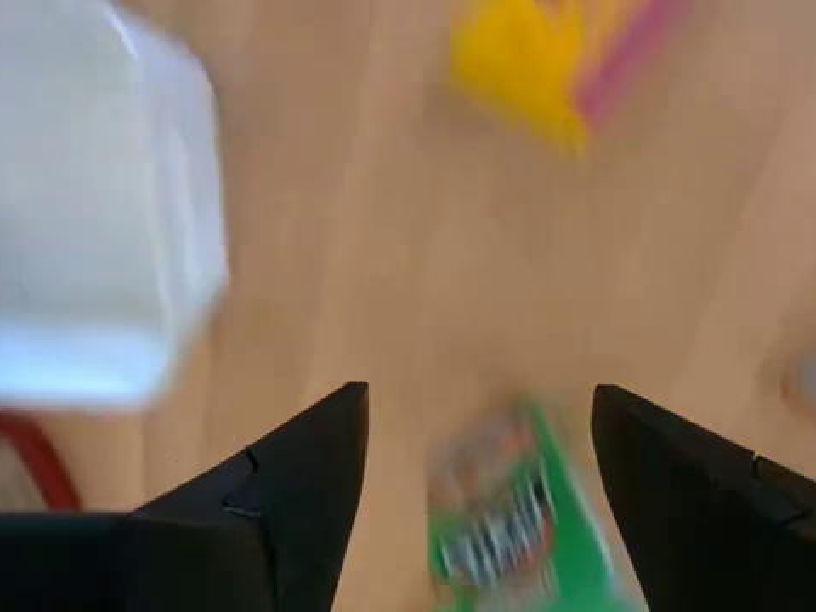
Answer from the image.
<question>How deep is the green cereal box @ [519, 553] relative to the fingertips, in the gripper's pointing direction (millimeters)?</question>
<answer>Approx. 74 millimeters.</answer>
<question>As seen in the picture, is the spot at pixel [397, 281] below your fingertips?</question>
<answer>No.</answer>
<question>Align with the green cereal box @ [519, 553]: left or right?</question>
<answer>Right, I think.</answer>
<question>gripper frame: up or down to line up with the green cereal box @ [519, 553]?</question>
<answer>Move down.</answer>
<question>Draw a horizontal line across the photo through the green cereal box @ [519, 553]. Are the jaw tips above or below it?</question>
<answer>The jaw tips appear above the green cereal box @ [519, 553] in the photo.</answer>
